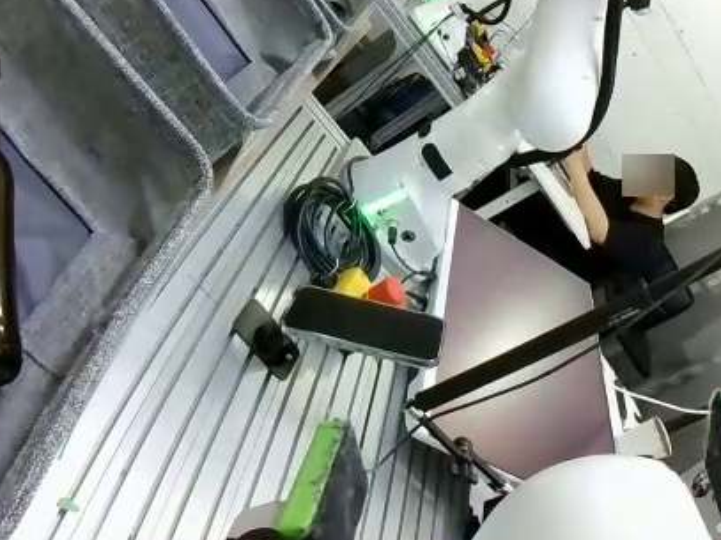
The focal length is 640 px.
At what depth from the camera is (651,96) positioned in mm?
3327

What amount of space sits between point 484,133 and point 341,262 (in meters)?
0.28

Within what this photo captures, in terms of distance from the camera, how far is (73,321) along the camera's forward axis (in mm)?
346

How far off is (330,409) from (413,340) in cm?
15.5

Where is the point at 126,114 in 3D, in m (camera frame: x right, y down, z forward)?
(-0.150, -0.097, 0.382)

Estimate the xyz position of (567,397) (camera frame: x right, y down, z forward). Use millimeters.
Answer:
(336, 212, 1000)

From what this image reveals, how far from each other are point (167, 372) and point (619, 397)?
116.8 centimetres

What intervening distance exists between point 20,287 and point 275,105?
23.4 centimetres

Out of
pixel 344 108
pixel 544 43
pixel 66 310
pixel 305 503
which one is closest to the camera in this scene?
pixel 305 503

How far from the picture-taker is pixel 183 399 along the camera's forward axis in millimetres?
581

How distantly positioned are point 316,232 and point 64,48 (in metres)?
0.52

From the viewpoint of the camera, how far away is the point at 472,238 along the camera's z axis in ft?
3.77

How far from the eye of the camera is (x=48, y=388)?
31.4 cm

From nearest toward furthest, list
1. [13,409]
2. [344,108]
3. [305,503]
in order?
[305,503]
[13,409]
[344,108]

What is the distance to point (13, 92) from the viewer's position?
367mm

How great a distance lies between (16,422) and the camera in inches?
11.43

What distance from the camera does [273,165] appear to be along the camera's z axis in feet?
2.88

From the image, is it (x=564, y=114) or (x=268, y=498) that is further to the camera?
(x=564, y=114)

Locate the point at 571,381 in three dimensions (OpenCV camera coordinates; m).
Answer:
(0.355, 0.192, 1.039)

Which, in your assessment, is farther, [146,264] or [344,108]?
[344,108]

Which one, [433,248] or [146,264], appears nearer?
[146,264]

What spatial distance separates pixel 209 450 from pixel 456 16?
1.70 m

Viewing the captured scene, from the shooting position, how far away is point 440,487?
823mm
